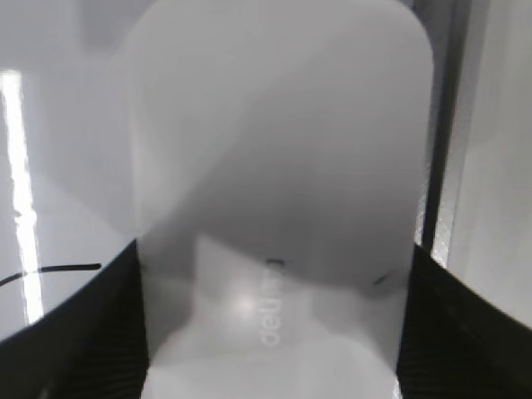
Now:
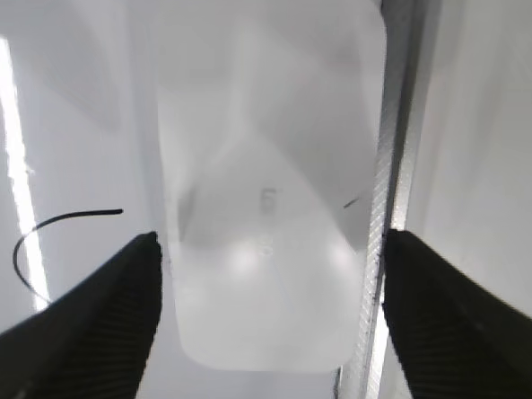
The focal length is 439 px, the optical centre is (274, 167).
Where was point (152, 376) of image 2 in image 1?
out of view
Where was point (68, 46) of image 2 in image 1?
[31, 70]
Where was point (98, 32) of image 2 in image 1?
[67, 54]
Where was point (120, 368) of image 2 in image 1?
on the gripper
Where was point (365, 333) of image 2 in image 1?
out of view
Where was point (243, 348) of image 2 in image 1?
out of view
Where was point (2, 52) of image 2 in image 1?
out of view
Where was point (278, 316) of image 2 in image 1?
out of view
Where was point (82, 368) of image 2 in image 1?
on the gripper
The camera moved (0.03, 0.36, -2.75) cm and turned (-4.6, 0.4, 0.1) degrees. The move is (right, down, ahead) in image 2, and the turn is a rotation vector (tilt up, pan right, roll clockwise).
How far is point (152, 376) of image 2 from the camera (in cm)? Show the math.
Match in image 1: out of view, so can't triangulate
Depth by eye ≈ 20.3 cm
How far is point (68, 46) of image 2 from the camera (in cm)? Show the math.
Match in image 1: (31, 70)
Lens distortion: small
With the camera's turn undone = (31, 70) rotated by (4.6, -0.4, -0.1) degrees = (22, 32)
Parallax in x = 22 − 68 = -46 px
Pixels from centre = 22 − 274 = -252 px
Depth = (focal length × move right − pixels from centre × move ahead) ÷ parallax = (439 × 0.03 − (-252) × (-2.75)) ÷ (-46) = (13.17 − 693) ÷ (-46) = -679.83 ÷ (-46) = 14.8 cm
